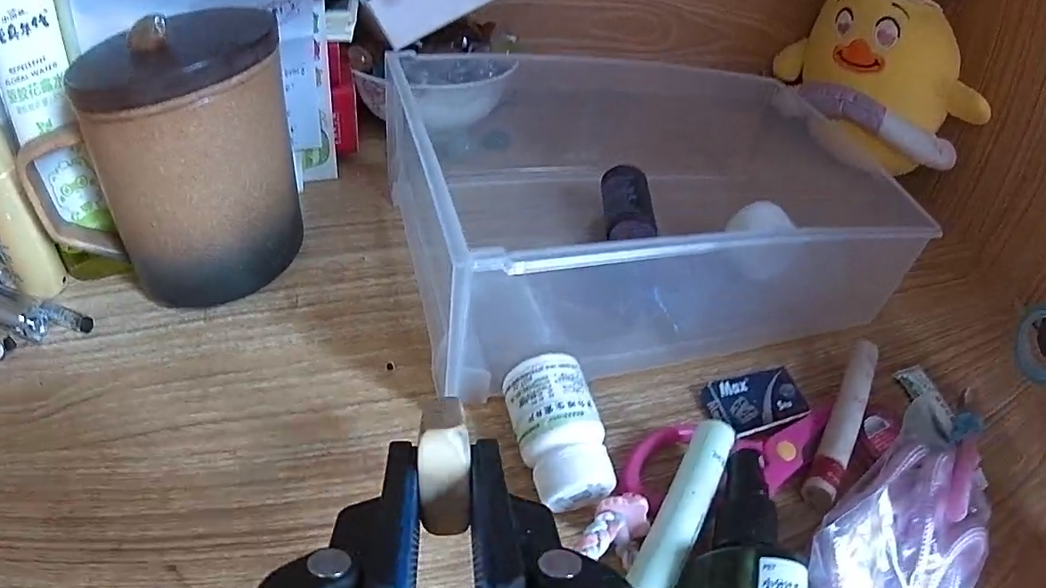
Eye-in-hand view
**Question:** To move the pale green tube closer to the middle of the picture, which way would it have to go, left or right?
A: right B: left
**Answer:** B

**Question:** If I put my fingers on the left side of the pale green tube, from the camera's view, are they between the pale green tube and the green bottle at pixel (24, 12)?
A: no B: yes
**Answer:** B

**Question:** If the green bottle at pixel (24, 12) slides left in the image, does the sideways gap between it and the white pill bottle at pixel (553, 414) get smaller?
A: no B: yes
**Answer:** A

**Question:** If the photo is cropped starting at the lower edge, would the white pill bottle at pixel (553, 414) be removed before the pale green tube?
A: no B: yes
**Answer:** A

